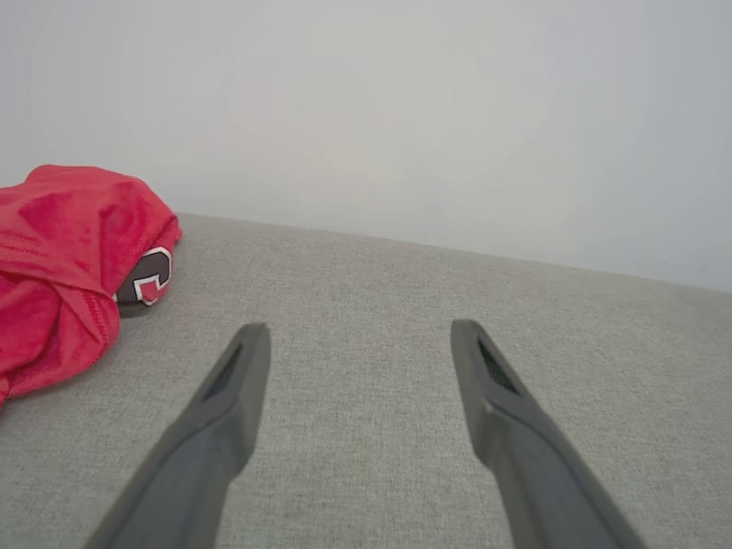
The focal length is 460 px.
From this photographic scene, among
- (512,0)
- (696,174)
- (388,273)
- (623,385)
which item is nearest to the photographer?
(623,385)

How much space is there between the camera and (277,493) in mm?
209

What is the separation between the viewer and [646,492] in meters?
0.23

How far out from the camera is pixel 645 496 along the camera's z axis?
228 millimetres

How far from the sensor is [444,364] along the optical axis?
0.28 meters

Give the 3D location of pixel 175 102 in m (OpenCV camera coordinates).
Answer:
(-0.225, -0.202, 0.528)

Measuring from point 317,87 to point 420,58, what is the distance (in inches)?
4.82

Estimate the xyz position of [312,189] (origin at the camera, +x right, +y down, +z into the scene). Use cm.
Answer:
(-7.1, -11.1, 59.1)

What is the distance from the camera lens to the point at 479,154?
1.875 feet

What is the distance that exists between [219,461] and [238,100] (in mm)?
523

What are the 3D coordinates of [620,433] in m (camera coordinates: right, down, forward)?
(0.143, 0.089, 0.257)

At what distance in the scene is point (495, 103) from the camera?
0.54m

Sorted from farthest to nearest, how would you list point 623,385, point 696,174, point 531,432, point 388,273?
point 696,174
point 388,273
point 623,385
point 531,432

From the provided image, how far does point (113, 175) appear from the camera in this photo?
0.996ft

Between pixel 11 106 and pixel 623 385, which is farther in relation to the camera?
pixel 11 106

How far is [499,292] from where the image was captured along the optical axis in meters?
0.36

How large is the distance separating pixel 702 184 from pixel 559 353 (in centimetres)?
48.2

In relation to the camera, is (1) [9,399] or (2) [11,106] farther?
(2) [11,106]

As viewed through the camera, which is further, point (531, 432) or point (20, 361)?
point (20, 361)

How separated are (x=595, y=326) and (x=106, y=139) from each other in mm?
572

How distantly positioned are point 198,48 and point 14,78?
224mm

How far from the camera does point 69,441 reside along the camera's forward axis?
218 mm

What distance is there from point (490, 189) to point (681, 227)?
295mm
